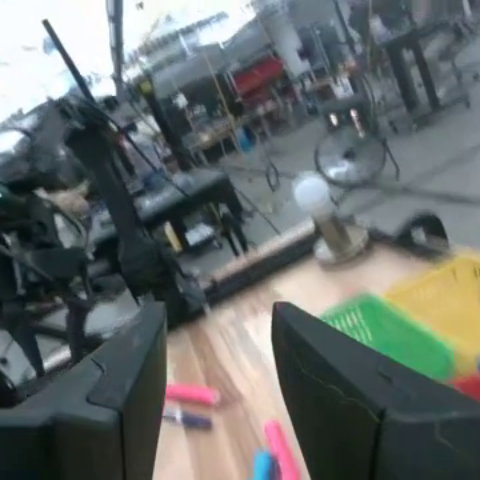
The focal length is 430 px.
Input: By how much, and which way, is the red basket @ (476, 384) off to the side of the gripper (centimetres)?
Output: For the red basket @ (476, 384): 21.7 cm right.
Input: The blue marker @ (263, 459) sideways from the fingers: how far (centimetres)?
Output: It comes to 7.0 cm right.
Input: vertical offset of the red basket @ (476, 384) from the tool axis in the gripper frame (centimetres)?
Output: Move the gripper 16.1 cm down.
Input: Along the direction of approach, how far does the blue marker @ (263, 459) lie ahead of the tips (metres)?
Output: It's 0.213 m.
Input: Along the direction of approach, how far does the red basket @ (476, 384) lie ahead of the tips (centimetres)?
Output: Around 17.2 cm forward.
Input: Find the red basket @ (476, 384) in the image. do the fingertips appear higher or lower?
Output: The fingertips are higher in the image.
